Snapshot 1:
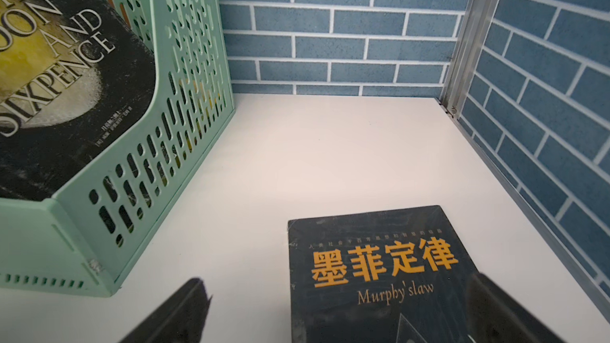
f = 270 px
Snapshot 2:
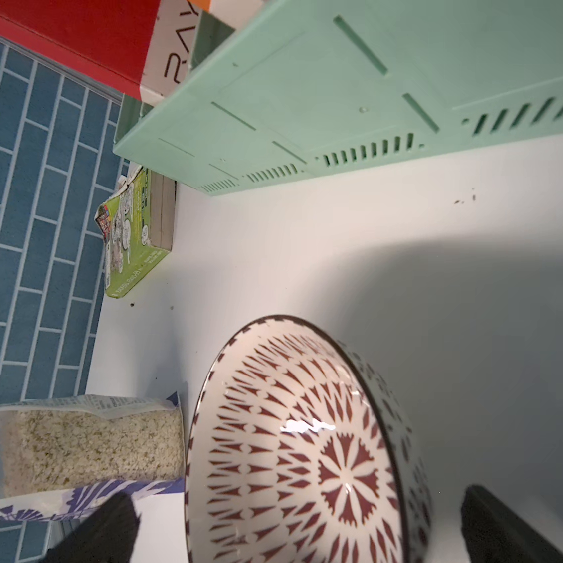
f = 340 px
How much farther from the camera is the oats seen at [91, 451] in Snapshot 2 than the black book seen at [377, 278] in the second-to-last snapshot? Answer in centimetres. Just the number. 3.9
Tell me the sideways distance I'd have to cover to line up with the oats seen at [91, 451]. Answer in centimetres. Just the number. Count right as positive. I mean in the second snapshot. -14.6
